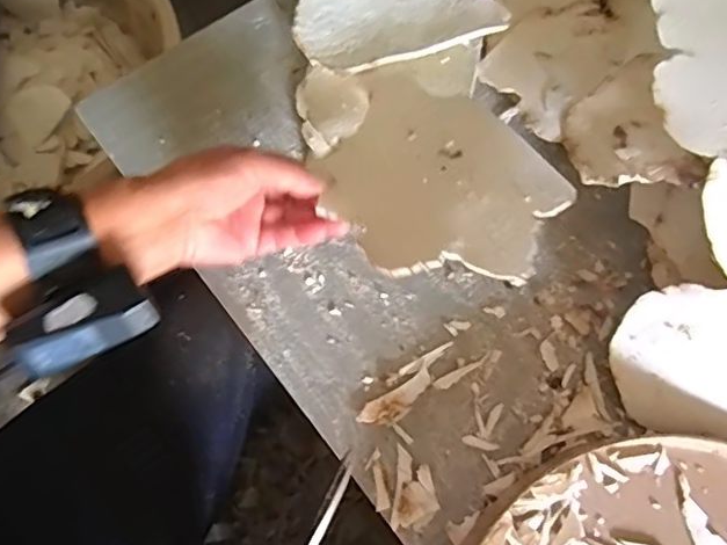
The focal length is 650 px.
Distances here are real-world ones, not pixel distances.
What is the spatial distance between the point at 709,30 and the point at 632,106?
0.075 meters

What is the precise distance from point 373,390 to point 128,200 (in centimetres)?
20.1

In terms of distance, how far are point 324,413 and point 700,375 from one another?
0.243 m

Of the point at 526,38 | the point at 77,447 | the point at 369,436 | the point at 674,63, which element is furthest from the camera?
the point at 526,38

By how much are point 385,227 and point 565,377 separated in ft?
0.553

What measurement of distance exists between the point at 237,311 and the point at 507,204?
7.70 inches

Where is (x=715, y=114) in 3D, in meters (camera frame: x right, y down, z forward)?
(0.192, -0.086, 0.369)

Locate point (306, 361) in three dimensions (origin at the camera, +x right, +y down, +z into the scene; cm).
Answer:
(-3.9, 6.1, 44.5)

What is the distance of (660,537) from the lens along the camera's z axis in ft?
1.353

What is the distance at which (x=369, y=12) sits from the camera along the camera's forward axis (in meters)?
0.522

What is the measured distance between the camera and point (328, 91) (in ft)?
1.615

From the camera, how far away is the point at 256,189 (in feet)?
1.285

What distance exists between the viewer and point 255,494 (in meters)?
0.787

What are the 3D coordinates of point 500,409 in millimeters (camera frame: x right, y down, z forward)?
(92, 93, 443)

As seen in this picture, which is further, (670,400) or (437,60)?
(437,60)

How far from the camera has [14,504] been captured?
452 mm

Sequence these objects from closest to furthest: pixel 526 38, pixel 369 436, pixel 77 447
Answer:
pixel 369 436 → pixel 77 447 → pixel 526 38

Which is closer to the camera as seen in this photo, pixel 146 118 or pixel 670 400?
pixel 670 400

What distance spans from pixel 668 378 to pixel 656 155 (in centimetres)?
14.3

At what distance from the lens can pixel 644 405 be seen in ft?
1.445

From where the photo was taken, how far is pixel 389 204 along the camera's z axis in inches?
16.07

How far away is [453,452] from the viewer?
0.435 meters

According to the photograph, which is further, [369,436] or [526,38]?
[526,38]
